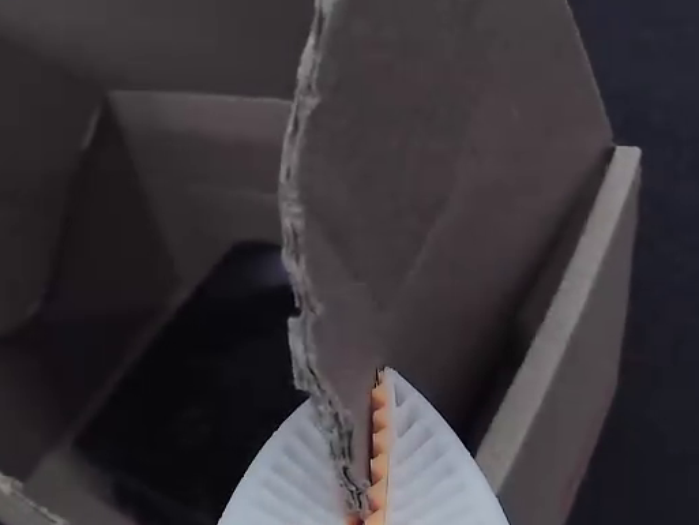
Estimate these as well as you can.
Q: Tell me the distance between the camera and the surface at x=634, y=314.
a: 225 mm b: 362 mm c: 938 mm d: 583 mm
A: a
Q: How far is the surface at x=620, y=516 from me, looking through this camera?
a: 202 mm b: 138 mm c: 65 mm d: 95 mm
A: a
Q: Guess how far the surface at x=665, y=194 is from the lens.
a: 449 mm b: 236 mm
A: b
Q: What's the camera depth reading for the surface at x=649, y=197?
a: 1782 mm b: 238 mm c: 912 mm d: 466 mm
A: b
